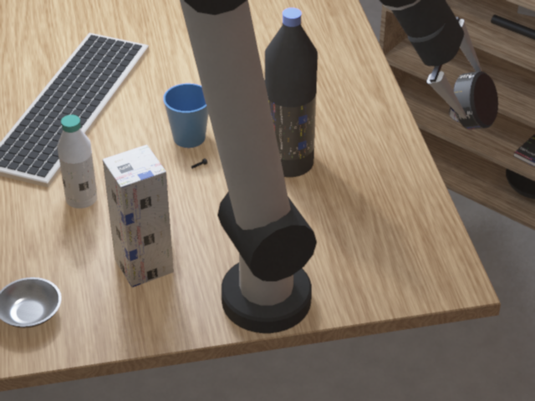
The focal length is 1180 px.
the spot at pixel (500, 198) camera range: 11.1 feet.
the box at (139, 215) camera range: 5.8 feet.
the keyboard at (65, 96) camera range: 7.2 feet.
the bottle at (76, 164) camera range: 6.3 feet.
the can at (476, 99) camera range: 5.7 feet.
